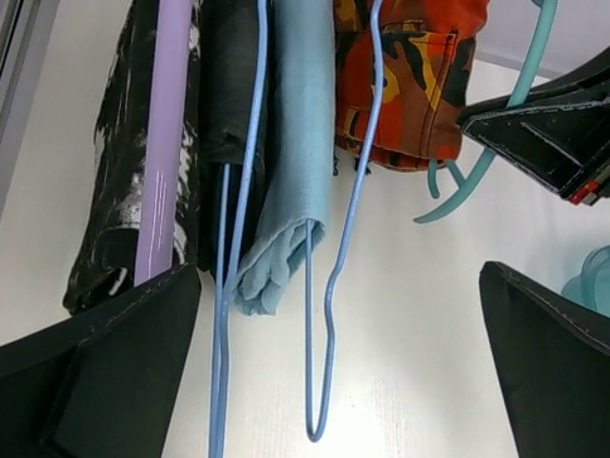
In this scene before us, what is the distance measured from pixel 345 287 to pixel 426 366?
0.462 ft

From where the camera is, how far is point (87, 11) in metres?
0.63

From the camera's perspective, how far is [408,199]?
0.67 m

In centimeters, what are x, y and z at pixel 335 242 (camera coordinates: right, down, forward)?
(4.0, 1.7, 62.6)

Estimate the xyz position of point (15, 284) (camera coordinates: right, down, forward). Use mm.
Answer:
(-295, 56, 519)

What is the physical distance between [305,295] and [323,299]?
0.076ft

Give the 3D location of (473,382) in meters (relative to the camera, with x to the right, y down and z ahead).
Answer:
(0.214, 0.195, 0.618)

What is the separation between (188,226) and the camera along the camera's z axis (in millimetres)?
272

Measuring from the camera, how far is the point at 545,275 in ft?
2.28

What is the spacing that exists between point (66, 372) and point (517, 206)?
2.398 ft

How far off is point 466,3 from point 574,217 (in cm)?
51.6

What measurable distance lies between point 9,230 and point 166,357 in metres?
0.49

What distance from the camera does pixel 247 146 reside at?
320 millimetres

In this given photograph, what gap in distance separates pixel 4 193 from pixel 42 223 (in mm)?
60

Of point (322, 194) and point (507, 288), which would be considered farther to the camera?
point (322, 194)

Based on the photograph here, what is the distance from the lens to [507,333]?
12.3 centimetres

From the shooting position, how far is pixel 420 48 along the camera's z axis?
361mm

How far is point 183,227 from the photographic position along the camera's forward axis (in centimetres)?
26.2

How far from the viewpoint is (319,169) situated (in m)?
0.34

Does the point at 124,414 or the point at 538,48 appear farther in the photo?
the point at 538,48

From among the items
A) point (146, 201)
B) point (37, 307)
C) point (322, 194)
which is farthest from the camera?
point (37, 307)

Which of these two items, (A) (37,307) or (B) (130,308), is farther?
(A) (37,307)

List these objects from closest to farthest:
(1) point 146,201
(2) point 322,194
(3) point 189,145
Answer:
(1) point 146,201
(3) point 189,145
(2) point 322,194
